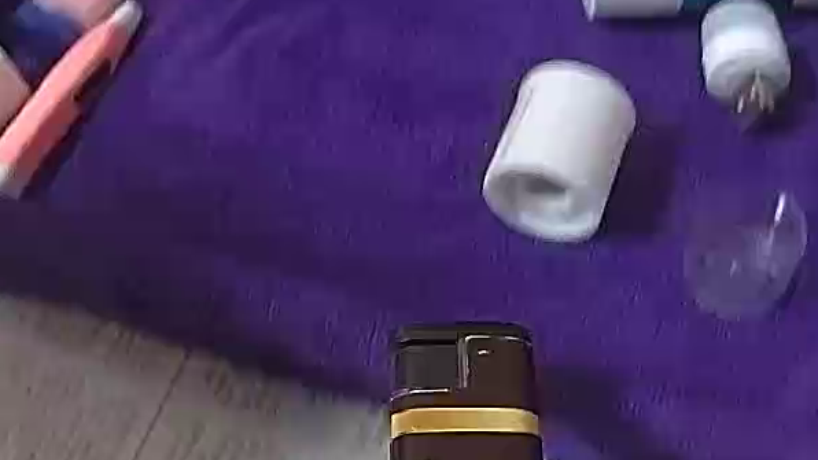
Q: 0.04 metres of clearance, enough for the white roll @ (566, 135)? Answer in JSON.
A: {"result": true}
Q: What is the maximum extent of the white roll @ (566, 135), in metres? Answer in JSON.
A: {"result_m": 0.044}
Q: Which has the larger distance to the camera, the white roll @ (566, 135) or the purple towel @ (268, 191)? Answer in JSON.
A: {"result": "purple towel"}
